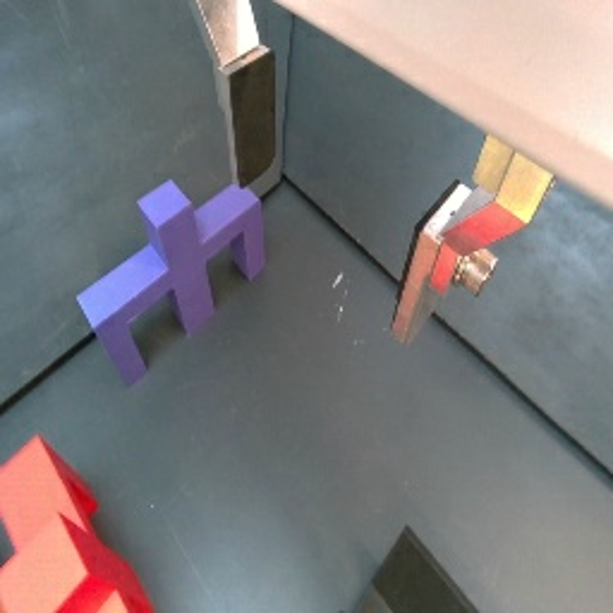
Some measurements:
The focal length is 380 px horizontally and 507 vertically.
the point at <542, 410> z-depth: 31 centimetres.
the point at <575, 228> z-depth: 30 centimetres.
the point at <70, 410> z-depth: 31 centimetres.
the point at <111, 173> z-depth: 34 centimetres.
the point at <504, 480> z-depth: 29 centimetres.
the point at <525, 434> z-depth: 31 centimetres.
